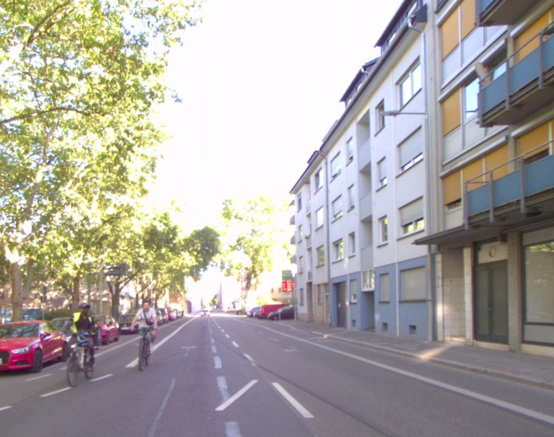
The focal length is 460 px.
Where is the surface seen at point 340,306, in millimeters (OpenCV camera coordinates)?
(4064, 6059, 31968)

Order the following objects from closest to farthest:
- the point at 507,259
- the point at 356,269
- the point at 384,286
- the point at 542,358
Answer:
the point at 542,358
the point at 507,259
the point at 384,286
the point at 356,269

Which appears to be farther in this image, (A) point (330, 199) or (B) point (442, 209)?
(A) point (330, 199)

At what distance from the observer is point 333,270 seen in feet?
108

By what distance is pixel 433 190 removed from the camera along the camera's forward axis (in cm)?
1923

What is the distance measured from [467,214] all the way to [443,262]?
4563 mm

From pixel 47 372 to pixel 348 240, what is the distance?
68.3 ft

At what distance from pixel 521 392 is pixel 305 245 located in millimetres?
32781

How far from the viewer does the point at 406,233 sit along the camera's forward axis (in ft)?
72.4

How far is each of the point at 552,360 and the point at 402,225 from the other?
33.4ft

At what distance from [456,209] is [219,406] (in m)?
13.6

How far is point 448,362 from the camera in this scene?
43.3 feet

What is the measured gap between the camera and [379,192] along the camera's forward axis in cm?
2486

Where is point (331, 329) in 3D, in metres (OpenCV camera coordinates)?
(3.34, 7.29, 30.34)

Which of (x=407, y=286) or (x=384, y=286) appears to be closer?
(x=407, y=286)

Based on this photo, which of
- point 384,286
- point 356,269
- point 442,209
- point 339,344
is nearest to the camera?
point 442,209

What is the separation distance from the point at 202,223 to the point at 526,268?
140 feet

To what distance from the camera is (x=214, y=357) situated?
15030mm

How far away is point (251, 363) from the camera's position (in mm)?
13131

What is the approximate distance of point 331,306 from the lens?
32.9 m

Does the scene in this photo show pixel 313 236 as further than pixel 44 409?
Yes

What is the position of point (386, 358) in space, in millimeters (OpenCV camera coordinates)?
(3414, 4564, 15130)

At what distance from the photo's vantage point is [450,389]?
31.1ft
